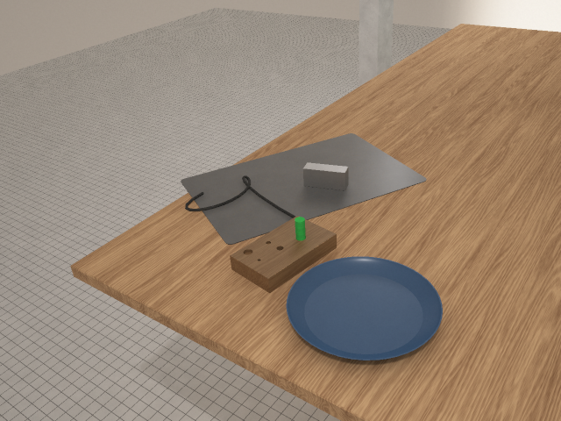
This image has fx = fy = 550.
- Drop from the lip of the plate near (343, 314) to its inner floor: 1.7 centimetres
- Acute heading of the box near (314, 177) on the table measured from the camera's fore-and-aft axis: 68°
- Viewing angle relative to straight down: 59°
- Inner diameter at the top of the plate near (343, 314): 22.7 centimetres
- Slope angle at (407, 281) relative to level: 30°
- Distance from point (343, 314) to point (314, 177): 39.8 centimetres
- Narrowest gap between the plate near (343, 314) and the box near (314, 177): 25.3 centimetres
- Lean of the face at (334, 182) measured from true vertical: 0°
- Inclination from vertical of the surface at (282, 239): 90°
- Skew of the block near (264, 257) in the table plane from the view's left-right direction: 44°
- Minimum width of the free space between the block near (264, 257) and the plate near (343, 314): 2.3 centimetres
